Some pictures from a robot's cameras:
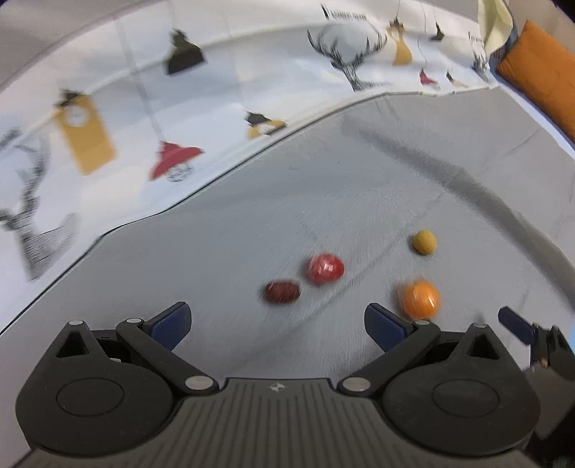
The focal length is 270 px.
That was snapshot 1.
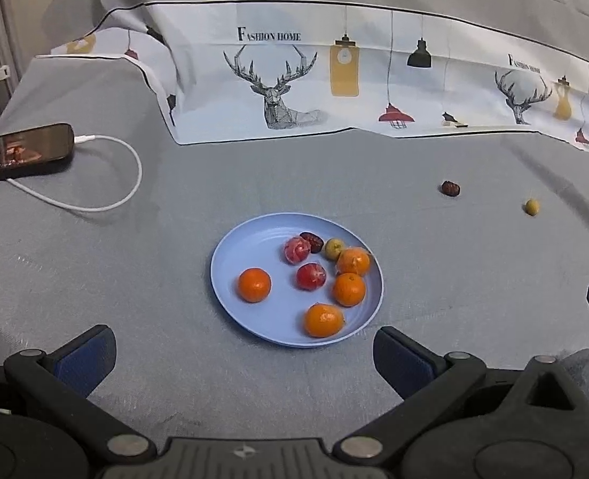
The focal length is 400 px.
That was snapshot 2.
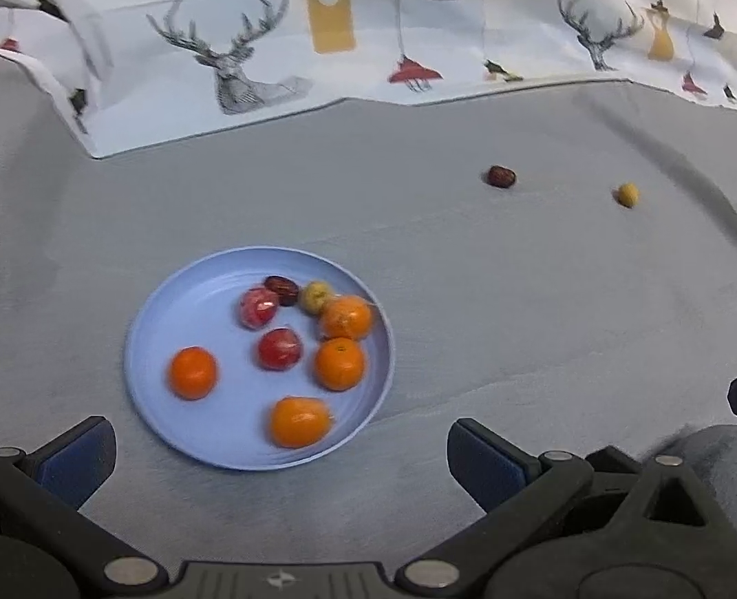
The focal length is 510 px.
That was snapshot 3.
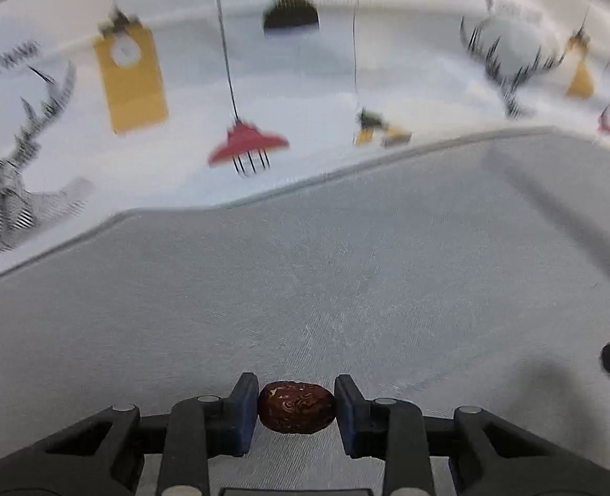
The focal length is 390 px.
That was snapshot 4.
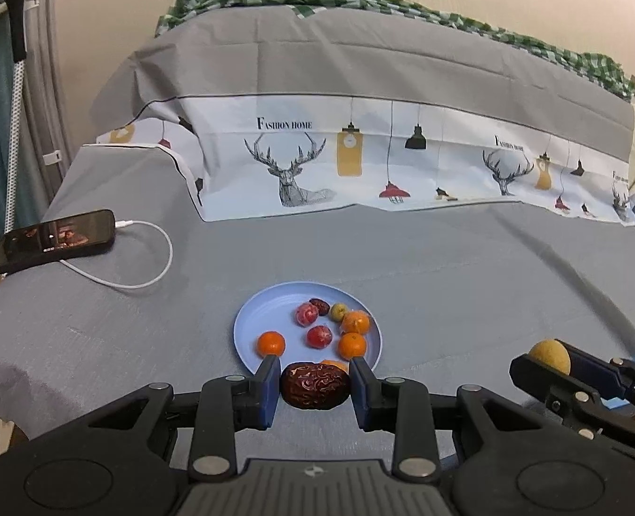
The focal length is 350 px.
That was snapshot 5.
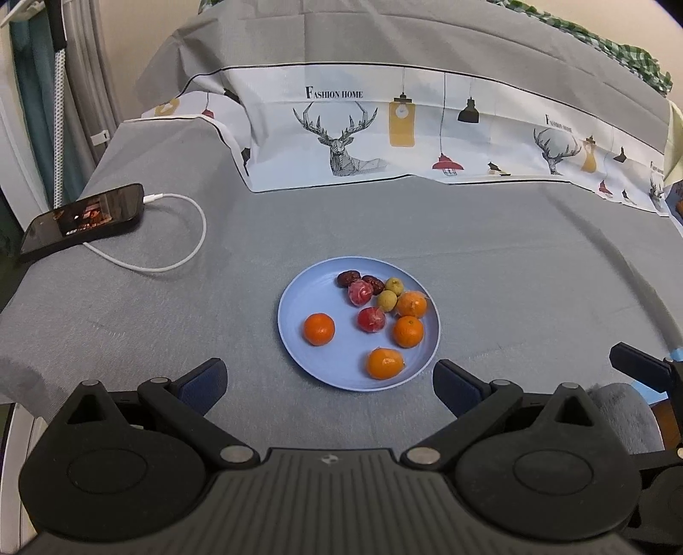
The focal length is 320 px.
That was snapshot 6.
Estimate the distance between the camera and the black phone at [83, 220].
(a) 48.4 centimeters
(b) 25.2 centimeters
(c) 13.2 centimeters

b

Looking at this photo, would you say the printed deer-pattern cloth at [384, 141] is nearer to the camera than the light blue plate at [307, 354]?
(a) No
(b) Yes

a

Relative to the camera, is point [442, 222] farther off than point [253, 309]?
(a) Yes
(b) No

a

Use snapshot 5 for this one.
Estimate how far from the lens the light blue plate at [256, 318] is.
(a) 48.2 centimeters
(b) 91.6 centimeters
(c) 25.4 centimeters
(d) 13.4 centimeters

a

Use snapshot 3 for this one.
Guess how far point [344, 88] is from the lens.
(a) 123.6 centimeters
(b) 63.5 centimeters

b

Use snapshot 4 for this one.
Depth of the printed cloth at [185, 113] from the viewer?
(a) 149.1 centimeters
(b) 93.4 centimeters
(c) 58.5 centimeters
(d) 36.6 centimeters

d

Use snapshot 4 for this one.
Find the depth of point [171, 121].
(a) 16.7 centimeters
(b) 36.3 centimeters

b

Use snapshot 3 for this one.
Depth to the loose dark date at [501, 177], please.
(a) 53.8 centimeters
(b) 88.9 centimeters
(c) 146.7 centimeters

a

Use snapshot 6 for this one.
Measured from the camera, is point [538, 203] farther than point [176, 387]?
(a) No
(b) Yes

b

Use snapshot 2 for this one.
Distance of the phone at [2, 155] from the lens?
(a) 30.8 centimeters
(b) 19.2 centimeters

a

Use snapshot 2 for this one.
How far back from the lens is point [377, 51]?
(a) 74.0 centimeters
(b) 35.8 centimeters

a

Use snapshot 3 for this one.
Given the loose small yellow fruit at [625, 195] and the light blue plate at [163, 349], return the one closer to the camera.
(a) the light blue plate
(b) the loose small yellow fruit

a

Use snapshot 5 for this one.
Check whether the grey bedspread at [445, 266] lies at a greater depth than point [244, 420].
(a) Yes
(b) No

a

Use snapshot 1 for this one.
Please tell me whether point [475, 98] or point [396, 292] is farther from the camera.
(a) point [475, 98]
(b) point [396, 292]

a

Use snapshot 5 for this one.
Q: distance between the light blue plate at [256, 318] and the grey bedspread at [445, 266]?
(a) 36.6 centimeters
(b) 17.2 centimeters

a

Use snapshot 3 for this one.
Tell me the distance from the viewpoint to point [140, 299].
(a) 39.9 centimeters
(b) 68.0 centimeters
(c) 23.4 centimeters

a

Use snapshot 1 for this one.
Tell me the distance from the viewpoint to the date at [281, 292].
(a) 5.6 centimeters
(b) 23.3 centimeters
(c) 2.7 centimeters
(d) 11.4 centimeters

b

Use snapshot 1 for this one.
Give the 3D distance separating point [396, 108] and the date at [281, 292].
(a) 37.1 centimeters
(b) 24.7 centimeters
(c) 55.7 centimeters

a

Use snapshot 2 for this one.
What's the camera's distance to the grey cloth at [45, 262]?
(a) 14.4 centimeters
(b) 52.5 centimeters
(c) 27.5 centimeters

c

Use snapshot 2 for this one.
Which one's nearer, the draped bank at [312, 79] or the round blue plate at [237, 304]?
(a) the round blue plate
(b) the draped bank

a

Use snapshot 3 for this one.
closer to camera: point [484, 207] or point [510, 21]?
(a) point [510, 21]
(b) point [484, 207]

b

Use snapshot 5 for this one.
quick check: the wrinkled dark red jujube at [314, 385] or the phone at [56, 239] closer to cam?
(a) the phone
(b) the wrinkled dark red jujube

b

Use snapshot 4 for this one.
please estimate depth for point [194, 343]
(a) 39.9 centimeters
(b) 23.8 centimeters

b

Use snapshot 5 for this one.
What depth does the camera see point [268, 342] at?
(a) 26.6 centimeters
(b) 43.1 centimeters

b

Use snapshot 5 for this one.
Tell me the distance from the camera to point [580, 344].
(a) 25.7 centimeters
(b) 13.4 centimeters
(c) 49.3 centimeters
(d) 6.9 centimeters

c

